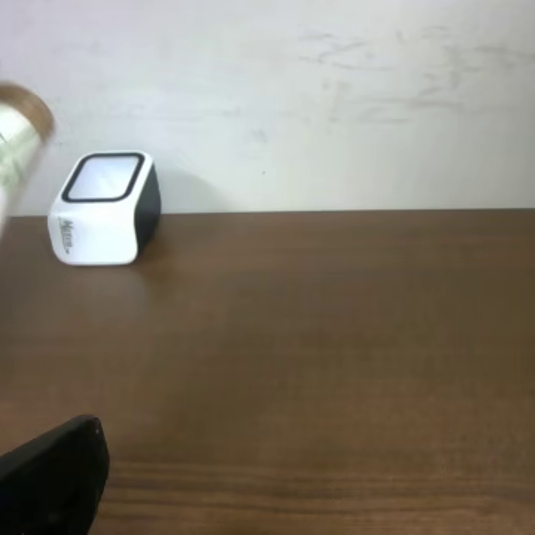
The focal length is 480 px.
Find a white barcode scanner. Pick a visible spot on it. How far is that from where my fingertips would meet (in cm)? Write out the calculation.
Where the fingertips would meet: at (339, 442), depth ≈ 9.5 cm
White barcode scanner: at (104, 210), depth ≈ 49.1 cm
Forward = object depth - fingertip depth = 49.1 - 9.5 = 39.6 cm
Right of the fingertips ≈ -24.1 cm
Down from the fingertips ≈ -9.2 cm
Distance = sqrt(forward^2 + right^2 + down^2) = sqrt(39.6^2 + (-24.1)^2 + (-9.2)^2) = 47.3 cm
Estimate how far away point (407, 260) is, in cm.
51.2
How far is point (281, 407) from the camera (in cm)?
33.1
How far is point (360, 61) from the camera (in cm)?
54.7
